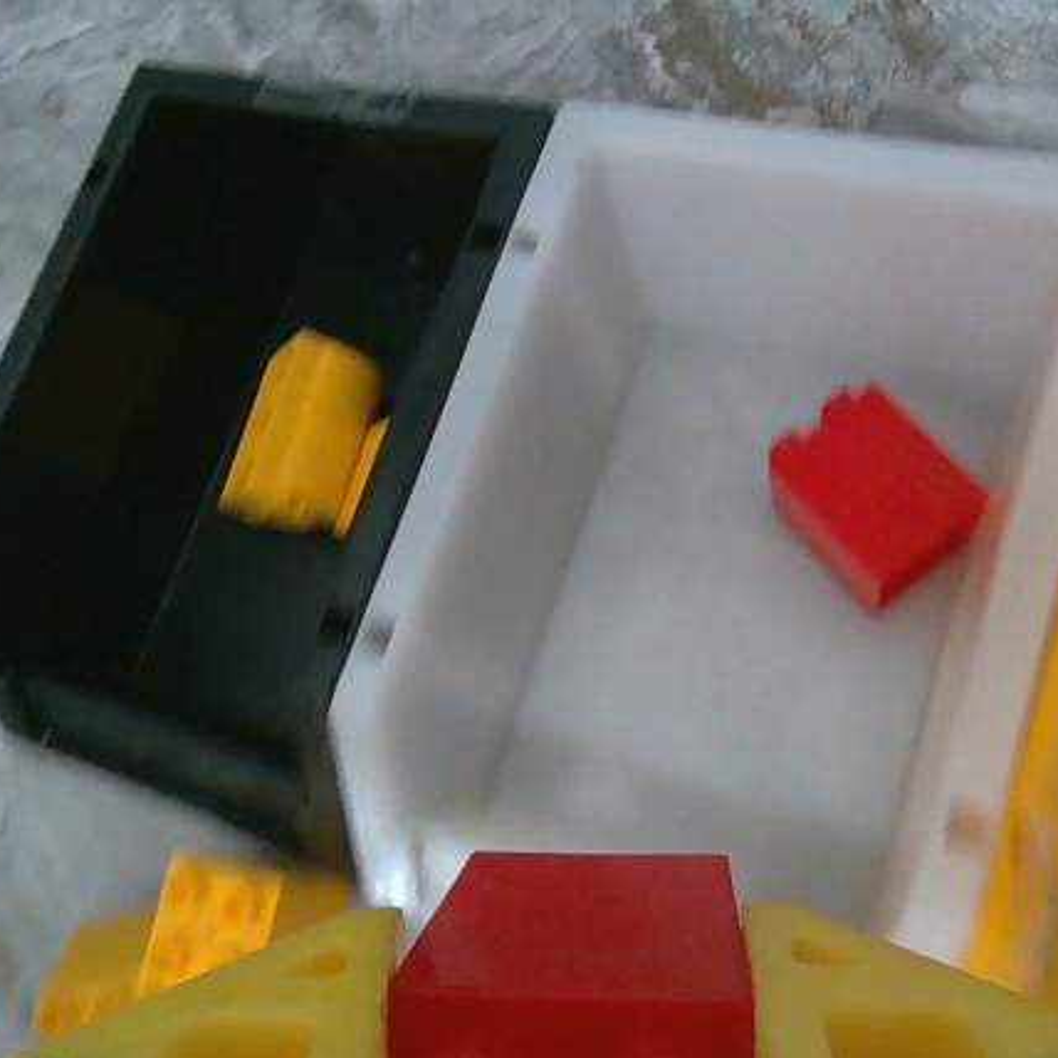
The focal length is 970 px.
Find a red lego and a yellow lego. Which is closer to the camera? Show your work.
Red lego: at (572, 1027), depth ≈ 6.7 cm
Yellow lego: at (310, 443), depth ≈ 26.3 cm
Depths: 6.7 < 26.3
Closer to the camera: red lego
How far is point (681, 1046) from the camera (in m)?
0.067
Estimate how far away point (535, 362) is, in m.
0.209
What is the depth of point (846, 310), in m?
0.232
